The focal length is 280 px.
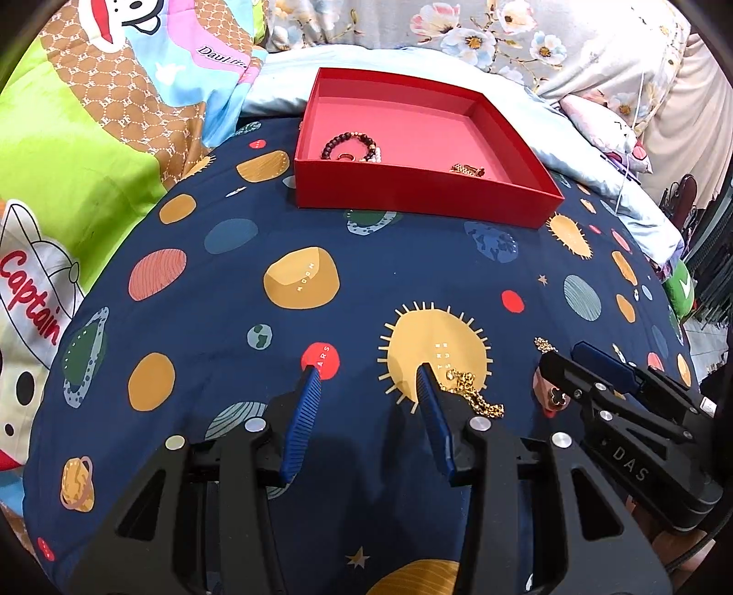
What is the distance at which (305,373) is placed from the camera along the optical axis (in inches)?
4.42

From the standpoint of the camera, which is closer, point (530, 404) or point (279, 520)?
point (279, 520)

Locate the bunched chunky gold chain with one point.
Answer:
[477, 396]

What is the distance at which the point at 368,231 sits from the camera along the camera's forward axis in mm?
203

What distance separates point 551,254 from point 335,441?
246 mm

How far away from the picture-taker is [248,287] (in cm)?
16.1

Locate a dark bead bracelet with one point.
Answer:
(351, 147)

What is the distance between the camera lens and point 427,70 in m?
0.689

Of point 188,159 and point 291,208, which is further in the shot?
point 188,159

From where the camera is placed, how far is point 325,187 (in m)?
0.197

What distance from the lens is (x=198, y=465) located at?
2.36 inches

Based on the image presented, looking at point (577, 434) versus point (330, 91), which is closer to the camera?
point (577, 434)

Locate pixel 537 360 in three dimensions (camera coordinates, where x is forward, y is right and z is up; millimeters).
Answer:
(159, 113, -42)

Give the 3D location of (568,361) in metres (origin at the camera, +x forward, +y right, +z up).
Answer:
(0.130, 0.117, -0.037)

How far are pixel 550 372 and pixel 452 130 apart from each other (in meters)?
0.327

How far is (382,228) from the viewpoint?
0.207 metres

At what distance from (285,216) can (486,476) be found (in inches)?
8.14

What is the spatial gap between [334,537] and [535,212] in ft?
0.953

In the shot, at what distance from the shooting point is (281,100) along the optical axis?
322 millimetres
